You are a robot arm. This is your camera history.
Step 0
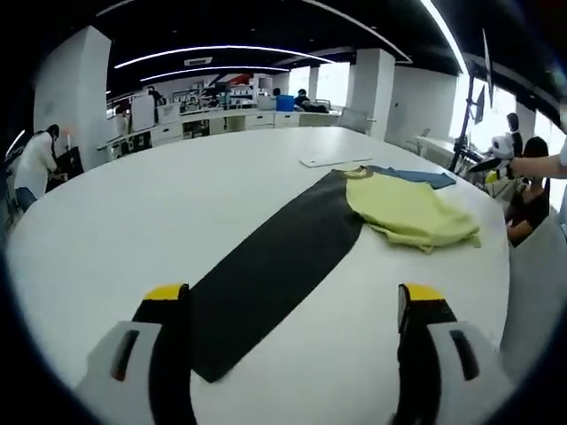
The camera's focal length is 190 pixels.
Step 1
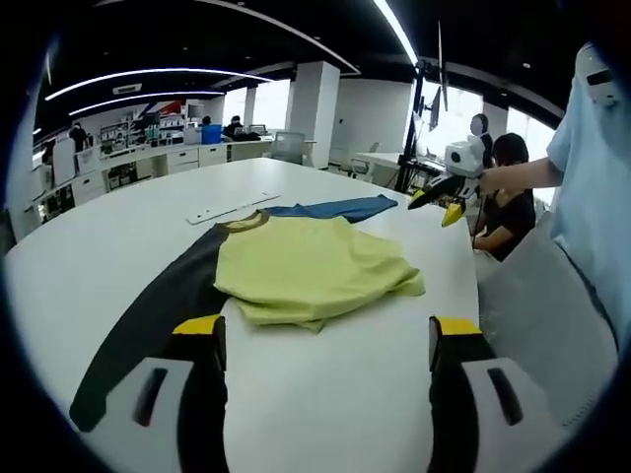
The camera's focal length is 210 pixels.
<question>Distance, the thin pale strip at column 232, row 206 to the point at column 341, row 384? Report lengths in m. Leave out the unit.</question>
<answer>0.5</answer>
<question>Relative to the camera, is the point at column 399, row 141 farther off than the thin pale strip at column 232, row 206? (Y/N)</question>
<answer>Y</answer>
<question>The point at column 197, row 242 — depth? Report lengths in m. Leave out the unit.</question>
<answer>0.3</answer>
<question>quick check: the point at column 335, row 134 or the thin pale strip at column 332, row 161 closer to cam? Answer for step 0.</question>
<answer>thin pale strip at column 332, row 161</answer>
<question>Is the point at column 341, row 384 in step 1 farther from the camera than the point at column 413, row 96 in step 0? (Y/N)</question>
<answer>N</answer>
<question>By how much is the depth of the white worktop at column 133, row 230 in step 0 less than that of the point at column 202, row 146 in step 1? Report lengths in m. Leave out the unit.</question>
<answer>1.7</answer>
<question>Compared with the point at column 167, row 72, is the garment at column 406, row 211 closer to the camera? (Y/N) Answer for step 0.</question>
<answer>Y</answer>
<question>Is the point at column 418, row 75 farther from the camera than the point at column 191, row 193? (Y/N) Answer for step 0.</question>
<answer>Y</answer>
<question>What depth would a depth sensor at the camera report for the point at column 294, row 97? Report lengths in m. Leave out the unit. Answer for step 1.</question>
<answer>3.9</answer>
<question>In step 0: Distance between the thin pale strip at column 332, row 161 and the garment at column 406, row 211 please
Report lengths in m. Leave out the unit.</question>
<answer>0.3</answer>
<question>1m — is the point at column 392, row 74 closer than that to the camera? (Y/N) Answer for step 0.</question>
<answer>N</answer>
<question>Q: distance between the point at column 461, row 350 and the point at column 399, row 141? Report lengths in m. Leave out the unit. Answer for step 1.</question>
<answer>5.1</answer>
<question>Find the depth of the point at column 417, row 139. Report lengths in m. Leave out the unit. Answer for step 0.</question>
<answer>2.0</answer>
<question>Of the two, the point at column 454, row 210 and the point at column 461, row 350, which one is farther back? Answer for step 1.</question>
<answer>point at column 454, row 210</answer>
